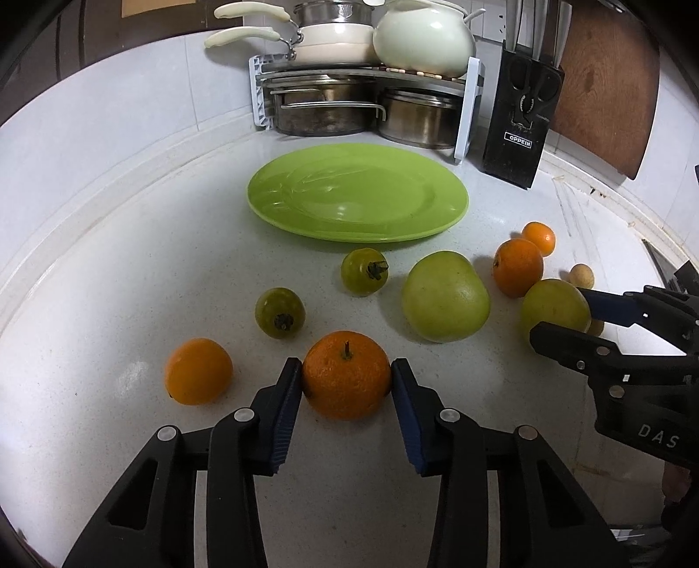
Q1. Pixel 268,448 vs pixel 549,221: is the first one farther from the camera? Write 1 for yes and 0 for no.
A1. 0

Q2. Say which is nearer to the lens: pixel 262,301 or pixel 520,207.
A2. Pixel 262,301

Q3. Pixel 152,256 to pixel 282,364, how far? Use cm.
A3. 17.6 centimetres

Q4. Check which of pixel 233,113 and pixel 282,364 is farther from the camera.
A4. Pixel 233,113

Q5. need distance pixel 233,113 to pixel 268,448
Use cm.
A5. 55.8 centimetres

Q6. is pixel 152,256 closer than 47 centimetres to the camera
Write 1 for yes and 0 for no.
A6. 1

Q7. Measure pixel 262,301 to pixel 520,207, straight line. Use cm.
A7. 31.3 centimetres

